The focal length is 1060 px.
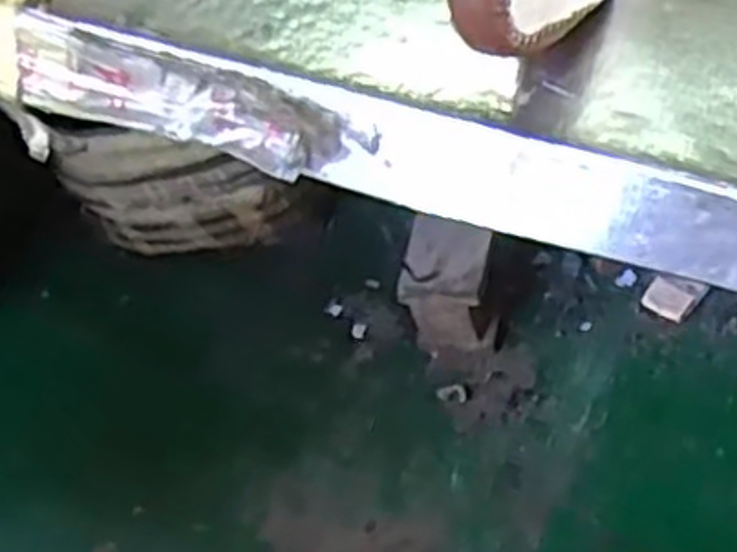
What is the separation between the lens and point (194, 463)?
49.79 inches

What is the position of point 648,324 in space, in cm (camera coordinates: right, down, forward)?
(33.6, 5.8, 123.1)

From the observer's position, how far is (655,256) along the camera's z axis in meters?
0.48

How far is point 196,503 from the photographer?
48.35 inches

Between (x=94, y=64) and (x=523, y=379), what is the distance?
0.72 metres

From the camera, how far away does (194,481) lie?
4.092 feet

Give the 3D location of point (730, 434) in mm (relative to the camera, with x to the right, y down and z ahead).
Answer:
(406, 179, 1134)

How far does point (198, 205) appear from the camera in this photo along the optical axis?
136.5cm

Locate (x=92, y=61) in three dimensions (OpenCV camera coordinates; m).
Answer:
(-0.143, -0.118, 0.637)

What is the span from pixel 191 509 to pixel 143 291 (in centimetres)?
34.0

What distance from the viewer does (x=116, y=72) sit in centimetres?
63.4

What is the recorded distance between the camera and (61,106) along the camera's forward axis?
2.196 feet

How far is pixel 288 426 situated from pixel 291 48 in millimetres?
732

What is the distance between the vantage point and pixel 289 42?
0.60m

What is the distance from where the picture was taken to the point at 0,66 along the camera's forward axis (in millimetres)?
673
